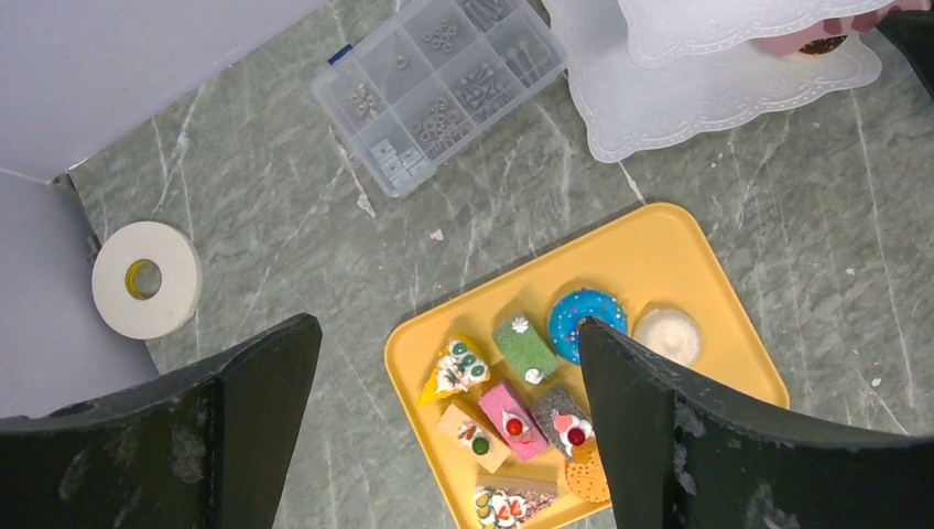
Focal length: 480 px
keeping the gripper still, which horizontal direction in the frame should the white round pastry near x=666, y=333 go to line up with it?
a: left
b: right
a
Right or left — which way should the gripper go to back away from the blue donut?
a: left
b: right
a
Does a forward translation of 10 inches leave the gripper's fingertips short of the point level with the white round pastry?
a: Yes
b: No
b
